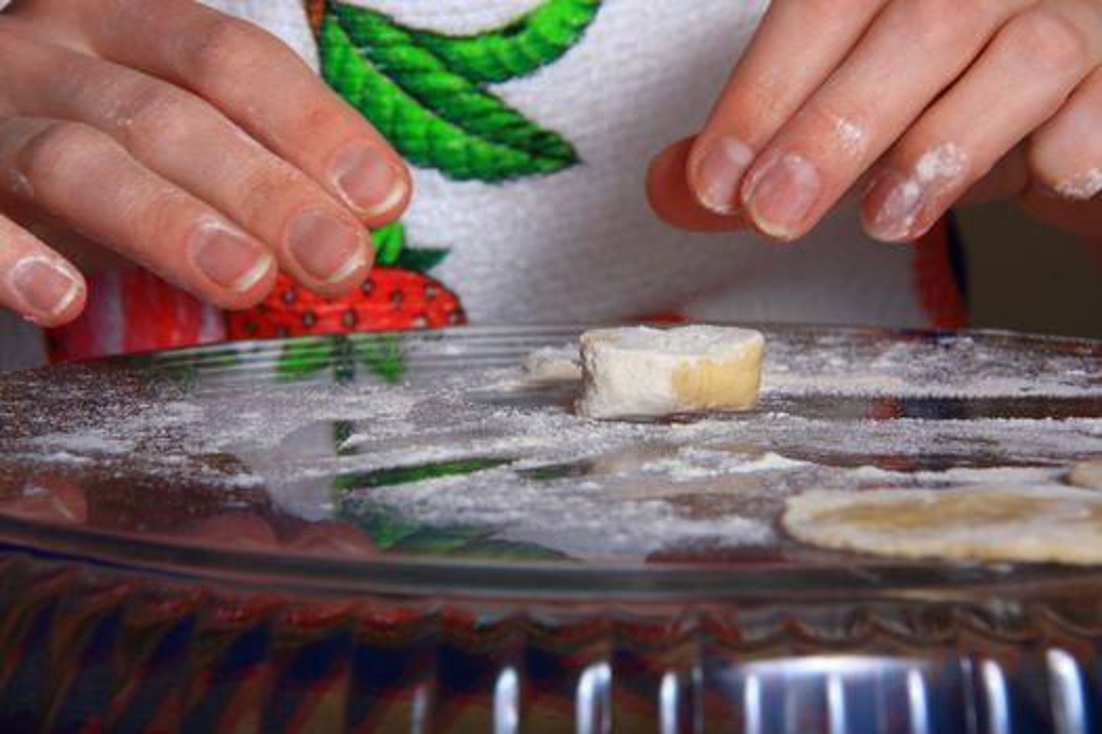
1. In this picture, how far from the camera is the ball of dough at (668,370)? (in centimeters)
41.4 centimeters.
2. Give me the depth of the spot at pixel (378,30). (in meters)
0.598 meters.
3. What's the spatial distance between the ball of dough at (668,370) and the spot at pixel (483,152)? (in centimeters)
20.7 centimeters.
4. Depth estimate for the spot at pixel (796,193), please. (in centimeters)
43.3 centimeters.
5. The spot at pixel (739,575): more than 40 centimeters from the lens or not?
No.
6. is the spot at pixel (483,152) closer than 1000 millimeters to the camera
Yes.
